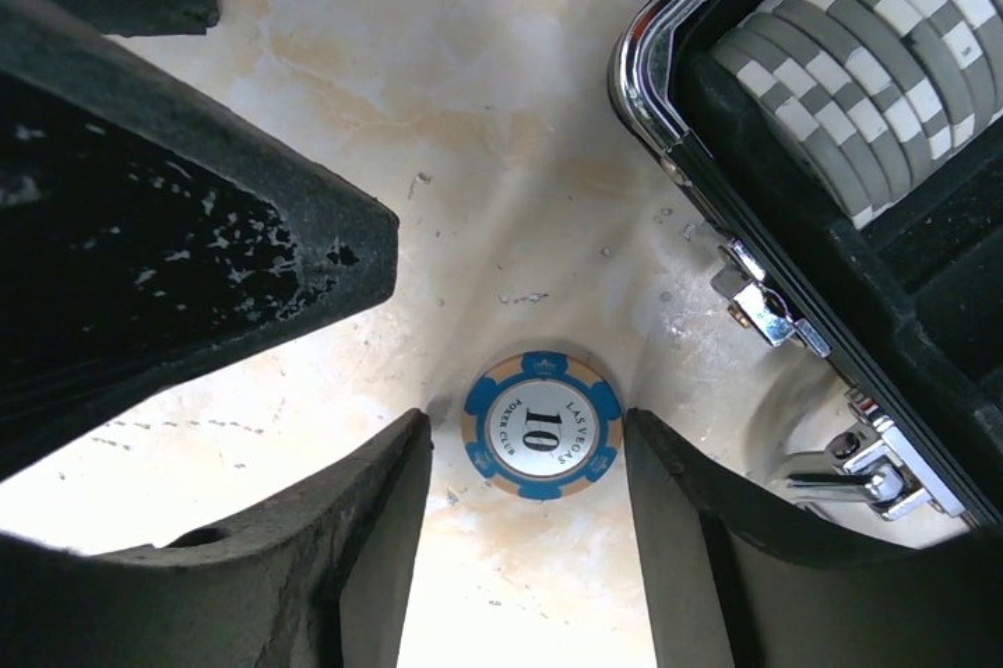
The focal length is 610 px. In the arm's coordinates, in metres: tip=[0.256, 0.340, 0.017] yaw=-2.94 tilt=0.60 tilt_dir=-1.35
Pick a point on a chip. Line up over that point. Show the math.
Chip: pixel (544, 419)
Where the gripper would land: (530, 419)
Offset right in the picture ≈ 0.004 m
Offset up in the picture ≈ -0.001 m
Picture right, in the arm's axes = (cos(yaw), sin(yaw)) = (cos(-2.94), sin(-2.94)) = (-0.980, -0.200)
Picture up, in the arm's axes = (-sin(yaw), cos(yaw)) = (0.200, -0.980)
Move = offset right · picture right + offset up · picture up = 0.004 · (-0.980, -0.200) + (-0.001) · (0.200, -0.980) = (-0.004, 0.000) m
New position = tip + move = (0.256, 0.340) + (-0.004, 0.000) = (0.252, 0.340) m
Length of the move = √((-0.004)² + 0.000²) = 0.004 m
Lined up to begin with (within 0.02 m)? 0.004 < 0.02, so yes
